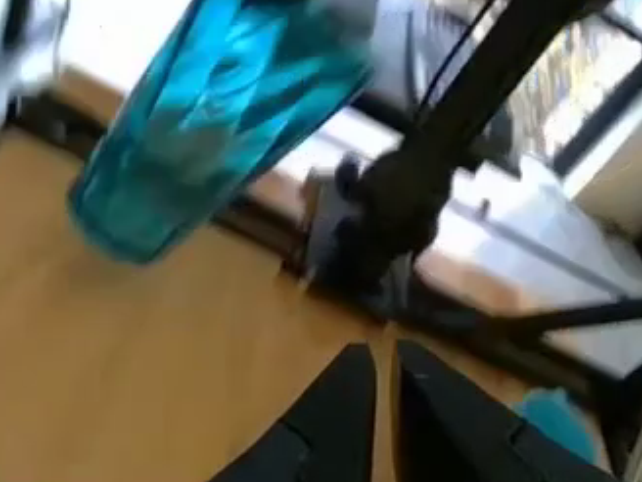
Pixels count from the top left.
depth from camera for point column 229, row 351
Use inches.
Seen from the camera, point column 229, row 351 lies at a depth of 22.4 in.
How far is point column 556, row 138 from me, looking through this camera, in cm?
Point column 556, row 138 has a depth from the camera of 346.1 cm.
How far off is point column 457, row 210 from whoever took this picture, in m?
Point column 457, row 210 has a depth from the camera of 2.804 m.
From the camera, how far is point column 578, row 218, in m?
The distance from the camera to point column 578, row 218 is 3.323 m.
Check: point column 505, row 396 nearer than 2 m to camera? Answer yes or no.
yes
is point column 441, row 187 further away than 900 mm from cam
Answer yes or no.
no
